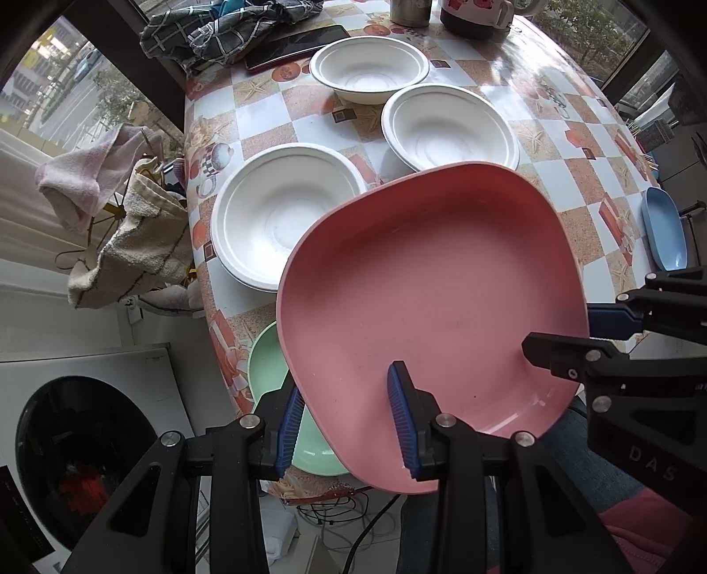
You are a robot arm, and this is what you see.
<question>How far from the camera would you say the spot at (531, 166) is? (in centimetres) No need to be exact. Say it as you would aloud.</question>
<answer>Twenty-three centimetres.</answer>
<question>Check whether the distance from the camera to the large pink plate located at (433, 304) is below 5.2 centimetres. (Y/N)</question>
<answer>N.</answer>
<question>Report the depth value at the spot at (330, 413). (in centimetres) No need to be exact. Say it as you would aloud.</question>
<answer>Eleven centimetres.</answer>
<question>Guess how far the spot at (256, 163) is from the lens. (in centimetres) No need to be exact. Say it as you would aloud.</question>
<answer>Twenty-one centimetres.</answer>
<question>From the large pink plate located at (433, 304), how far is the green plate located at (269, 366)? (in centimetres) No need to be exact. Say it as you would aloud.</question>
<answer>Fifteen centimetres.</answer>
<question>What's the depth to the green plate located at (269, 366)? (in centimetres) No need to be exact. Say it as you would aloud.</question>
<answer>Twenty-two centimetres.</answer>
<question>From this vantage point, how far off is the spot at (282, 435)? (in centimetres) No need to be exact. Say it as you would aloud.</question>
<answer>Seven centimetres.</answer>
